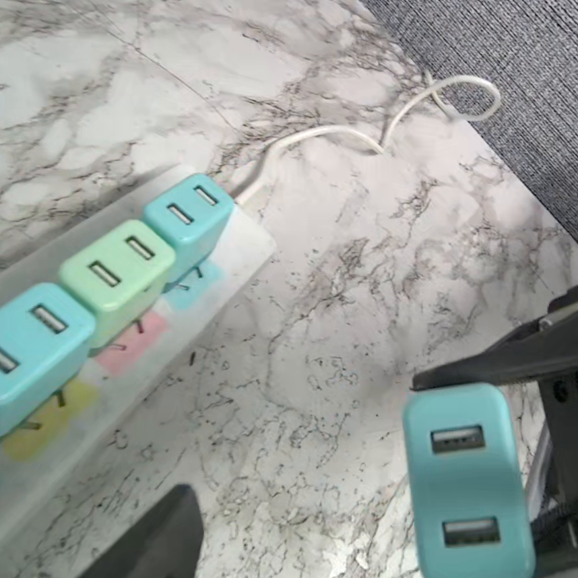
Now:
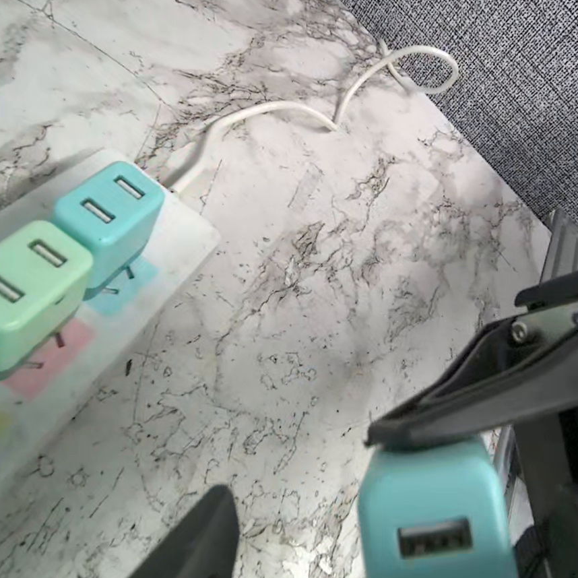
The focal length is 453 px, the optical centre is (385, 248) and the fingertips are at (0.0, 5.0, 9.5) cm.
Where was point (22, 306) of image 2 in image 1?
[119, 291]
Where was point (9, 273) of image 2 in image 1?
[109, 261]
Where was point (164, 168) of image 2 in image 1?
[228, 182]
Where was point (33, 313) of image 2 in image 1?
[127, 297]
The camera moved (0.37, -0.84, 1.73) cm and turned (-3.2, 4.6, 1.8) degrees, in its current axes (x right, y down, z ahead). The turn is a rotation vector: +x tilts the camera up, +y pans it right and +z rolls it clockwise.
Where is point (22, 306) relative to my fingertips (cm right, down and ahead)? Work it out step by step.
In image 1: (119, 291)
Lens distortion: small
Without the rotation = (119, 291) rotated by (3.2, -4.6, -1.8) degrees = (70, 276)
Parallax in x = 70 − 22 = 48 px
Pixels from centre = 70 − 385 = -315 px
Depth = (focal length × move right − pixels from centre × move ahead) / parallax = (453 × 0.37 − (-315) × 1.73) / 48 = (167.61 − (-544.95)) / 48 = 712.56 / 48 = 14.8 cm
Right of the camera = (x − centre x) × depth / focal length = (22 − 385) × 14.8 / 453 = -11.9 cm
Down from the camera = (y − centre y) × depth / focal length = (306 − 248) × 14.8 / 453 = 1.9 cm
From the fingertips = (right, down, depth) − fingertips = (-11.9, 1.9, 14.8) − (0.0, 5.0, 9.5) = (-11.9, -3.1, 5.3) cm
Between the fingers? no
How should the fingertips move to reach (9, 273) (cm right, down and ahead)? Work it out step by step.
In image 1: (109, 261)
Lens distortion: small
Without the rotation = (109, 261) rotated by (3.2, -4.6, -1.8) degrees = (57, 245)
Parallax in x = 57 − 9 = 48 px
Pixels from centre = 57 − 385 = -328 px
Depth = (focal length × move right − pixels from centre × move ahead) / parallax = (453 × 0.37 − (-328) × 1.73) / 48 = (167.61 − (-567.44)) / 48 = 735.05 / 48 = 15.3 cm
Right of the camera = (x − centre x) × depth / focal length = (9 − 385) × 15.3 / 453 = -12.7 cm
Down from the camera = (y − centre y) × depth / focal length = (273 − 248) × 15.3 / 453 = 0.8 cm
From the fingertips = (right, down, depth) − fingertips = (-12.7, 0.8, 15.3) − (0.0, 5.0, 9.5) = (-12.7, -4.2, 5.8) cm
Between the fingers? no
